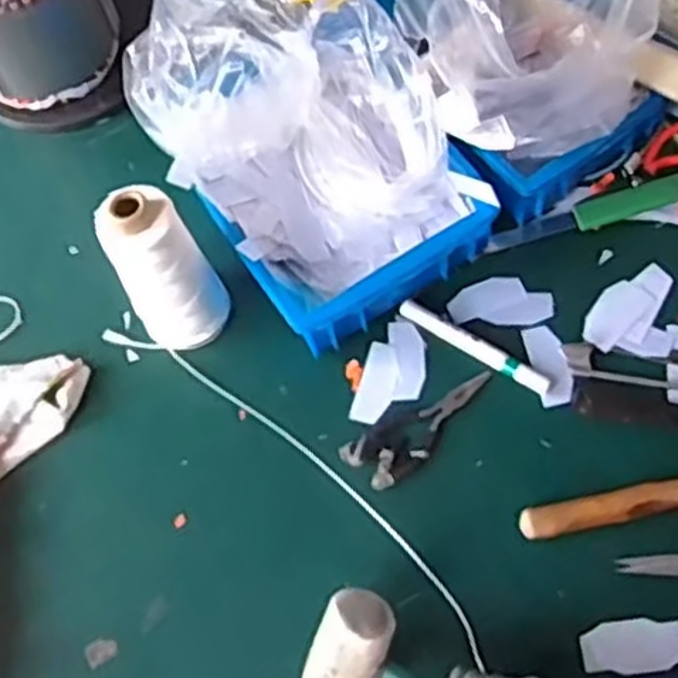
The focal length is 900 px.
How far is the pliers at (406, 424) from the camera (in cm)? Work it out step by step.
Edge pixels: (370, 474), (491, 374)
True size across the line of sight ≈ 12.7 cm
Size in the image = √((491 - 370)² + (474 - 374)²) = 157 px
Depth = focal length · true size / size in the image = 900 · 12.7 / 157 = 72.8 cm
